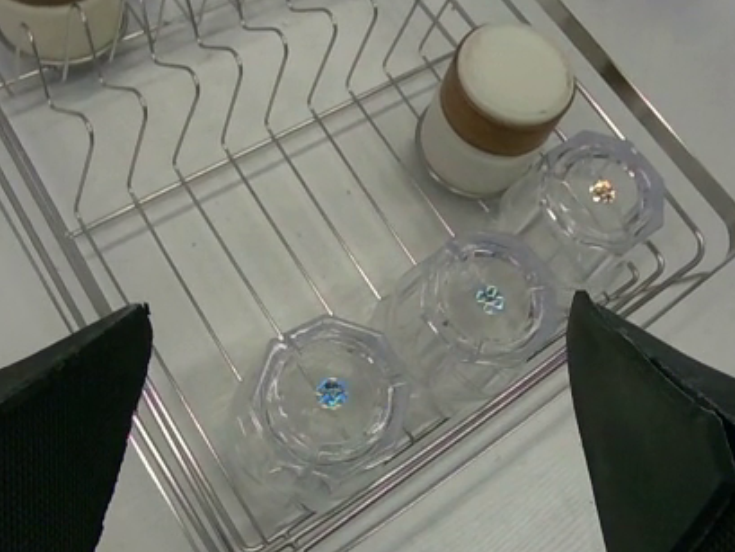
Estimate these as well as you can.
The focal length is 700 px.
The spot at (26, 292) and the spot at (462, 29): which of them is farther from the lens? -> the spot at (462, 29)
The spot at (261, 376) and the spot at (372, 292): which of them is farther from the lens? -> the spot at (372, 292)
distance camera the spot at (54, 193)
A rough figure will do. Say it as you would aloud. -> forty-two centimetres
